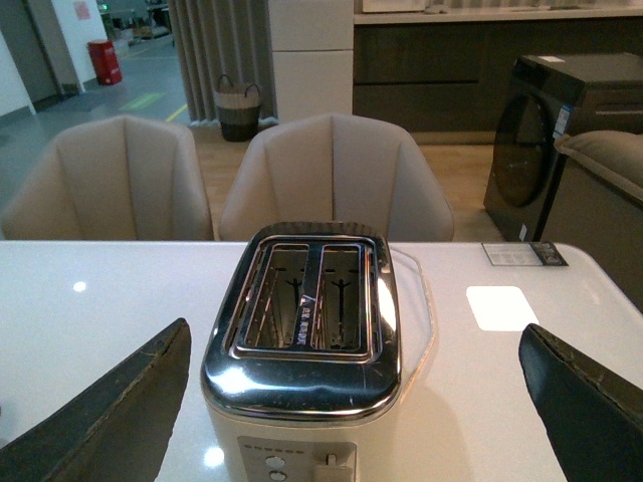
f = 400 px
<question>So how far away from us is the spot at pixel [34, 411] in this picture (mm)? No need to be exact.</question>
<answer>482 mm.</answer>
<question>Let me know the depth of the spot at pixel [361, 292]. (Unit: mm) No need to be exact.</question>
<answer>366 mm.</answer>
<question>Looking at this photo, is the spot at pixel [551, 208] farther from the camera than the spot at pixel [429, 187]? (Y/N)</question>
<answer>Y.</answer>
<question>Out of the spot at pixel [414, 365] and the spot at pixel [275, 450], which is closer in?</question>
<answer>The spot at pixel [275, 450].</answer>
